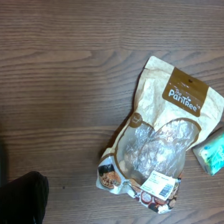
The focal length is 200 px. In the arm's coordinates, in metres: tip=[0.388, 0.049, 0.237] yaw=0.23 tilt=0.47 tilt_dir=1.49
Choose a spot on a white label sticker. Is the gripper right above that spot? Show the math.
White label sticker: pixel (159, 183)
Spot straight below the gripper: (119, 133)
Offset right in the picture: about 0.061 m
Offset up in the picture: about -0.075 m
Picture right, in the arm's axes = (cos(yaw), sin(yaw)) = (cos(0.23), sin(0.23)) = (0.974, 0.228)
Picture up, in the arm's axes = (-sin(yaw), cos(yaw)) = (-0.228, 0.974)
Move = offset right * picture right + offset up * picture up = 0.061 * (0.974, 0.228) + (-0.075) * (-0.228, 0.974) = (0.077, -0.059) m
Target = tip + move = (0.388, 0.049) + (0.077, -0.059) = (0.465, -0.010) m
Length of the move = sqrt(0.077^2 + (-0.059)^2) = 0.097 m
Lined up (within 0.02 m)? 0.097 >= 0.02, so no
